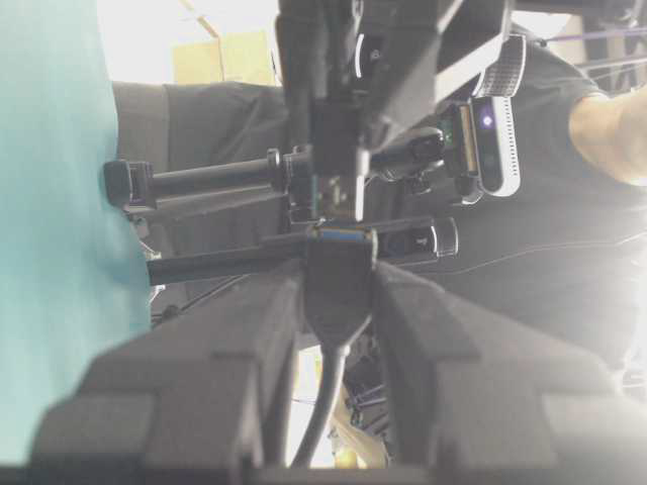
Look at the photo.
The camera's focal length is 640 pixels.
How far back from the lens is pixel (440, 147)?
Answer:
It's 0.519 metres away.
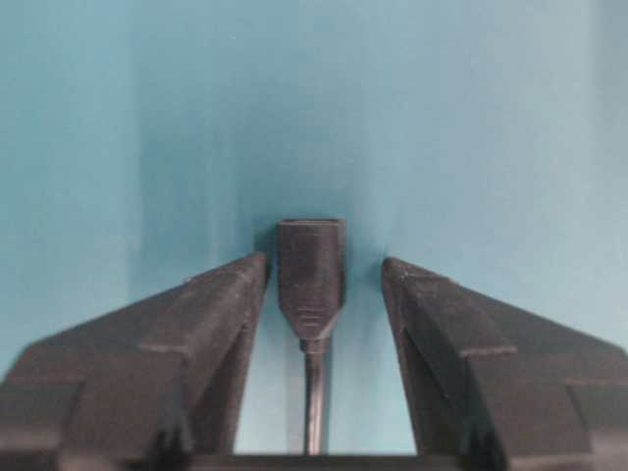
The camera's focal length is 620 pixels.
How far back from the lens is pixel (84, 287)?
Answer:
It's 0.177 metres away.
